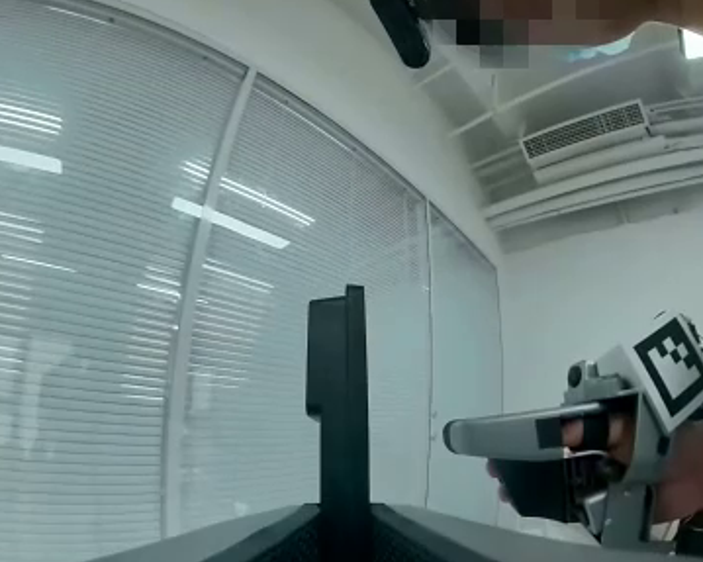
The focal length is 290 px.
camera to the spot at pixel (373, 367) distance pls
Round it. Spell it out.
one hundred four centimetres
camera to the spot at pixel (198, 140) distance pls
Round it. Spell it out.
eighty-one centimetres
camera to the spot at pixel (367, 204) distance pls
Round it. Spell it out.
one hundred twenty-nine centimetres
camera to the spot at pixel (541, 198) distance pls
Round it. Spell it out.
two hundred eight centimetres
